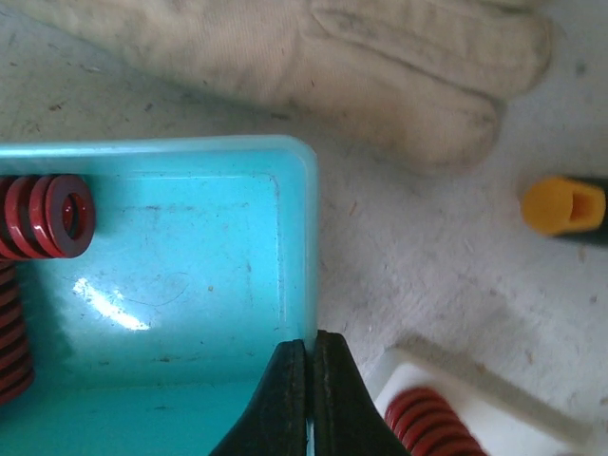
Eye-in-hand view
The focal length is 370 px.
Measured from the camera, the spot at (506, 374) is 175 mm away.
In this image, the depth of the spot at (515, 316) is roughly 170 mm.
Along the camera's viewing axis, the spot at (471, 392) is 174 mm out.
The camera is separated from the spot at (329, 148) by 150 mm.
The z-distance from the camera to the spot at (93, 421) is 136 mm.
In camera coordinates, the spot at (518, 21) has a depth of 135 mm.
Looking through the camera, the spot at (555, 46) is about 151 mm away.
